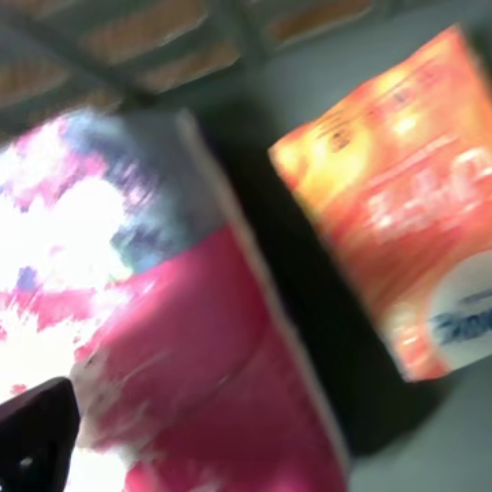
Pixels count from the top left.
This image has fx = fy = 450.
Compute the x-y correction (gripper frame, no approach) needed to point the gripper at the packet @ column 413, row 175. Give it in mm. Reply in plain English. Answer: Go 30mm right and 41mm up.
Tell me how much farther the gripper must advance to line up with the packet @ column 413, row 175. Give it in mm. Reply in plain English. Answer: 30mm from the fingertips.
